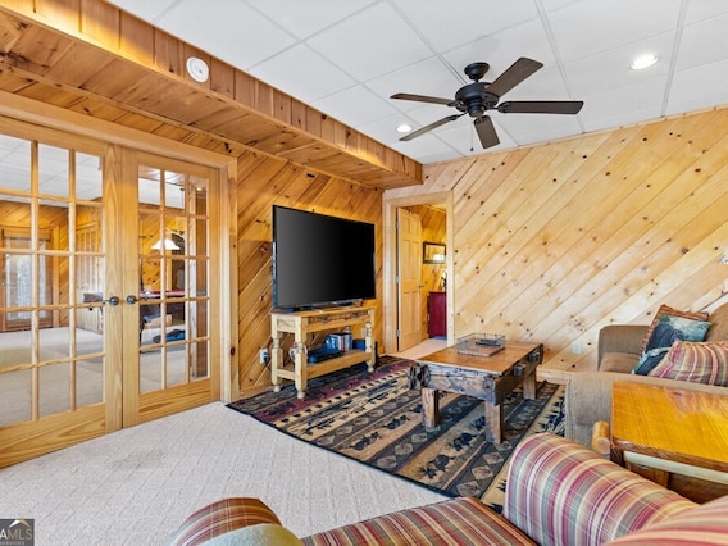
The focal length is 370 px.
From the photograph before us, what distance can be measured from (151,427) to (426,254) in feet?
16.0

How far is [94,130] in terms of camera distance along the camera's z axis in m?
2.50

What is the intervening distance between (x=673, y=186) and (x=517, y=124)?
1517 millimetres

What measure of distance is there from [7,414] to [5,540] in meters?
0.90

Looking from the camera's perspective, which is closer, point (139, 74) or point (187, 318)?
point (139, 74)

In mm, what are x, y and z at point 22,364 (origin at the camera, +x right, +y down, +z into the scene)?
(-2099, 563, 2270)

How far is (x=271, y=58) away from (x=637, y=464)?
9.01 ft

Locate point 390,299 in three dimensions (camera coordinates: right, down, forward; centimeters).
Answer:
(36, 36, 513)

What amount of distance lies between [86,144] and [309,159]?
6.12 ft

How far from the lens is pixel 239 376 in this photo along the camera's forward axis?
11.0ft

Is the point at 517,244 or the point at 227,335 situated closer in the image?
the point at 227,335

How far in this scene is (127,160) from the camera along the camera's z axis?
274 cm

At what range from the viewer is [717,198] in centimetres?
325

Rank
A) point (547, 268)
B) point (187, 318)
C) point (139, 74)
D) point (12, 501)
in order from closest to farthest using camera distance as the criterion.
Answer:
1. point (12, 501)
2. point (139, 74)
3. point (187, 318)
4. point (547, 268)

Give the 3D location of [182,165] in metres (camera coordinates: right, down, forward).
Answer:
(-1.51, -0.89, 3.09)

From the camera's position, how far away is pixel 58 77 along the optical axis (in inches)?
86.3

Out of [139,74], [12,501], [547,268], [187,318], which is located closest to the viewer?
[12,501]

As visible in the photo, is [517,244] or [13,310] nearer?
[13,310]

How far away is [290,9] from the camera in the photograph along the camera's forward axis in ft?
6.48

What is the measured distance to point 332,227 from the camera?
12.9ft

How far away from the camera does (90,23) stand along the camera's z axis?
1.89 m

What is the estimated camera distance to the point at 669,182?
11.2ft

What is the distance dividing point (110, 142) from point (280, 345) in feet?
7.11
